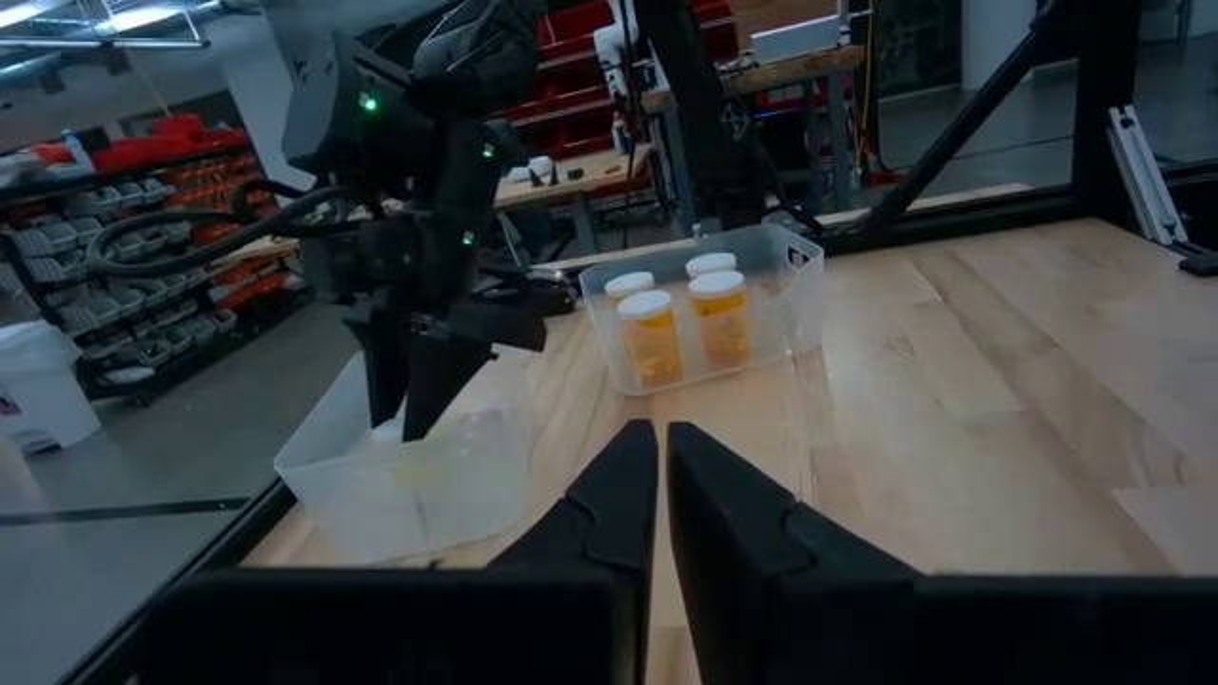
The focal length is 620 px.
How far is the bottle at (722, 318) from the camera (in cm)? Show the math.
Physical size ≈ 8.0 cm
Opposite edges: (714, 272), (731, 366)
Size in the image = √((731 − 714)² + (366 − 272)²) = 96 px
Distance = focal length × physical size / size in the image = 620 × 8.0 / 96 = 51.7 cm
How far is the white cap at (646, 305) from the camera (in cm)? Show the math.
Physical size ≈ 4.4 cm
Opposite edges: (619, 305), (670, 305)
Size in the image = 670 − 619 = 51 px
Distance = focal length × physical size / size in the image = 620 × 4.4 / 51 = 53.5 cm
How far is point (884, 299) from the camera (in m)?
0.592
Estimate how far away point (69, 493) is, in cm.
265.5
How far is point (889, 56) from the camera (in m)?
4.907
